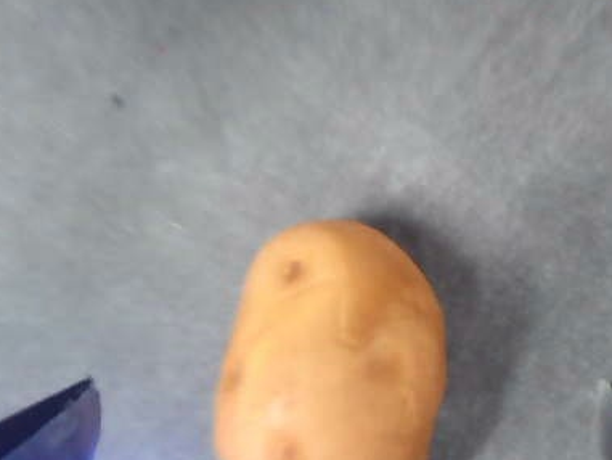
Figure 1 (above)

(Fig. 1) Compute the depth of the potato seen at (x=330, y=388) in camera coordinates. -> 18.0 centimetres
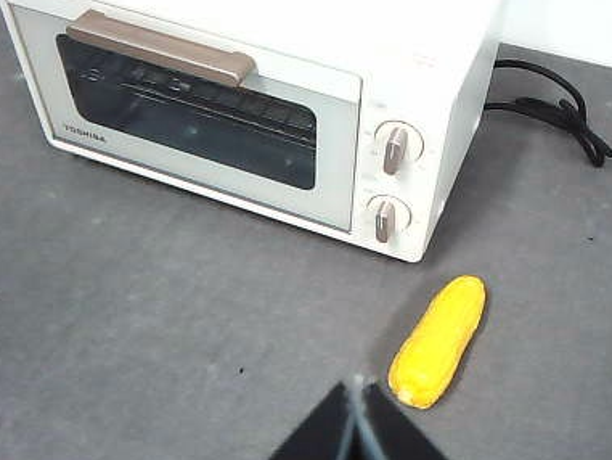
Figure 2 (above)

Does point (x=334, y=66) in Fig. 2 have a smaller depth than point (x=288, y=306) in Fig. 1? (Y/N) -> N
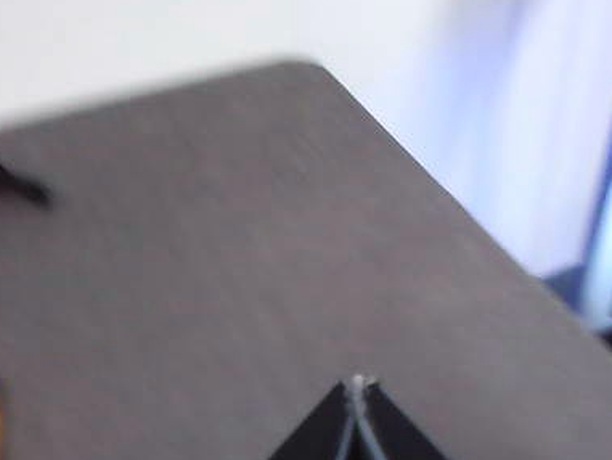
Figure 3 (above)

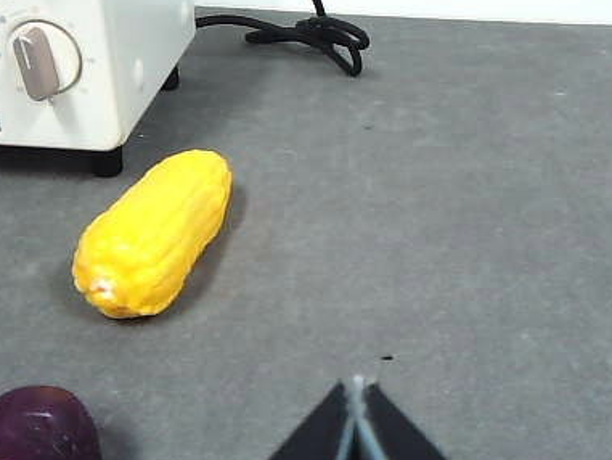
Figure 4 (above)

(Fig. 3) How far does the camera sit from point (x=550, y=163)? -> 136.7 centimetres
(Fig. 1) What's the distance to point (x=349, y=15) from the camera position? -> 24.9 centimetres
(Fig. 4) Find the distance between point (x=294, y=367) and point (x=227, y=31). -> 47.0 centimetres
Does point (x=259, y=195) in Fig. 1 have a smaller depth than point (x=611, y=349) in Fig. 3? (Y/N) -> Y
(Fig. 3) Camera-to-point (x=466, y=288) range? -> 65.0 centimetres
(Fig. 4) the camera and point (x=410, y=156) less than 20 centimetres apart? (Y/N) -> N
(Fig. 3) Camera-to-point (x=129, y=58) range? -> 91.7 centimetres
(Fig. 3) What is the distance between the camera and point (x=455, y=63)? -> 111.3 centimetres
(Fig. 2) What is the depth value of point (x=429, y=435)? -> 53.1 centimetres
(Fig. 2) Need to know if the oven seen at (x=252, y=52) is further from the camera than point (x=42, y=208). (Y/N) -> N
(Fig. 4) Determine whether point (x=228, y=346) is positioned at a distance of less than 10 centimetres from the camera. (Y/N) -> N
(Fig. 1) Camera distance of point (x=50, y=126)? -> 27.7 centimetres
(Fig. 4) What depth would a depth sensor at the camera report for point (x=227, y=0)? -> 77.6 centimetres
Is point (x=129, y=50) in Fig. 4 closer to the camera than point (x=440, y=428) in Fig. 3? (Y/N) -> Y
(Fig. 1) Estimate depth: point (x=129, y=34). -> 27.3 centimetres
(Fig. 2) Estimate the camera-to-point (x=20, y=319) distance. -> 59.3 centimetres
